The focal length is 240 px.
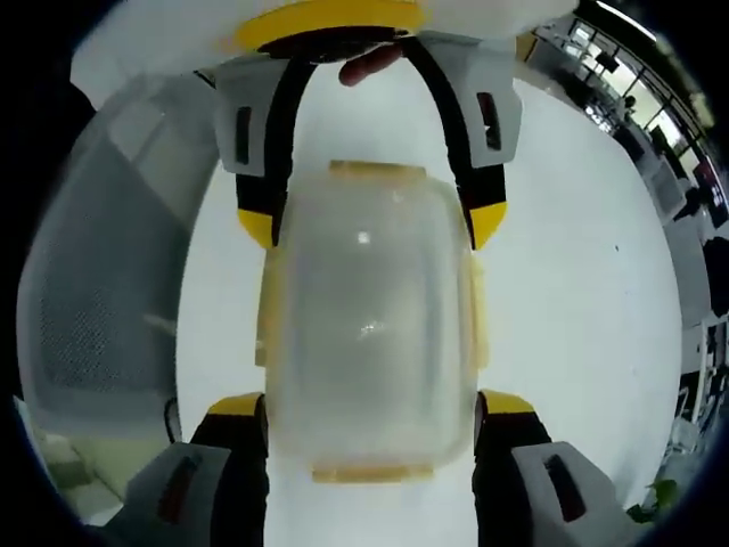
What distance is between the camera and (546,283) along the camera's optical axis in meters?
0.205

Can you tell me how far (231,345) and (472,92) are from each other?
0.220m

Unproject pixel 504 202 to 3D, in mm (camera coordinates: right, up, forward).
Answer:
(59, 34, 89)

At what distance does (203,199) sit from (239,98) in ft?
0.682

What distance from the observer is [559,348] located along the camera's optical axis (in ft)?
0.613

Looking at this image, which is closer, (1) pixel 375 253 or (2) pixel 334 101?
(1) pixel 375 253

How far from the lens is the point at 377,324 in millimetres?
154

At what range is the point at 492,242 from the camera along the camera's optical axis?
212mm

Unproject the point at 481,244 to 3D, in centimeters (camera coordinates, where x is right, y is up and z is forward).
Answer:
(5.8, 1.9, 11.5)

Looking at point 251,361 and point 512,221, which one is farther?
point 512,221

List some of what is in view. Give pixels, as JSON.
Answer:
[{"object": "mesh chair", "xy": [103, 285]}]

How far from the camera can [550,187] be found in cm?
24.6

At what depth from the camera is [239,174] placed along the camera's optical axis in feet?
0.290

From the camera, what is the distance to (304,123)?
242 millimetres

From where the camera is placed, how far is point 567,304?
200 mm

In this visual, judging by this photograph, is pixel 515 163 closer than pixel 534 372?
No

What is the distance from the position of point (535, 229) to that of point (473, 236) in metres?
0.180

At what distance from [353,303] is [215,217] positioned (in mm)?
171
